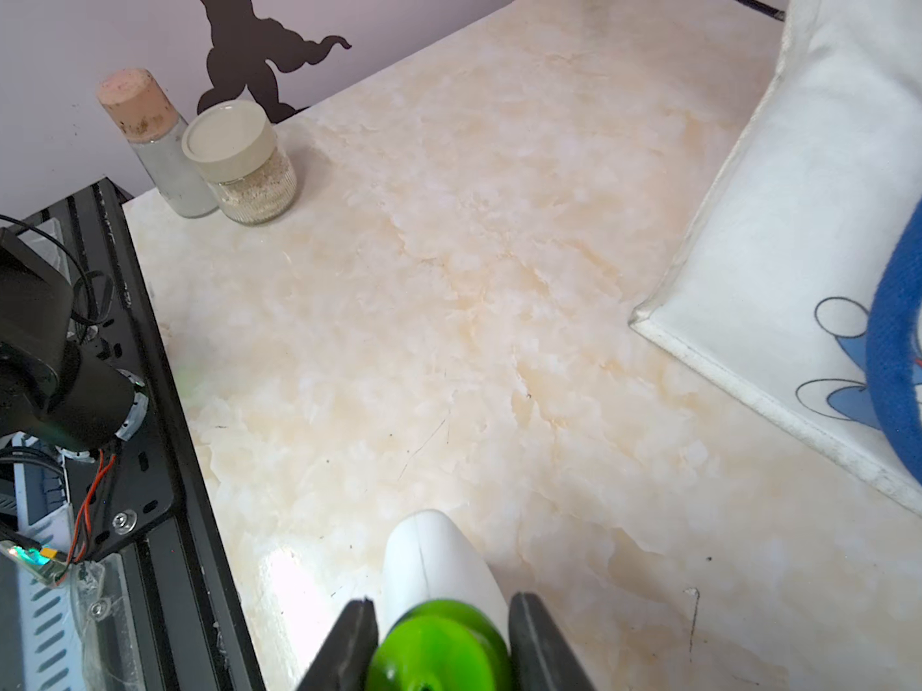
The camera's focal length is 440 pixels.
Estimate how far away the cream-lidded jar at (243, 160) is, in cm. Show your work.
Actual size ≈ 7.0 cm
Edges: (208, 184), (276, 140)
Size in the image = √((276 − 208)² + (184 − 140)²) = 81 px
Distance from the camera = focal length × actual size ÷ size in the image = 440 × 7.0 ÷ 81 = 38.0 cm
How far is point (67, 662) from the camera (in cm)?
27.3
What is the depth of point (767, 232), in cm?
22.7
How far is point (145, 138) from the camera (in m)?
0.385
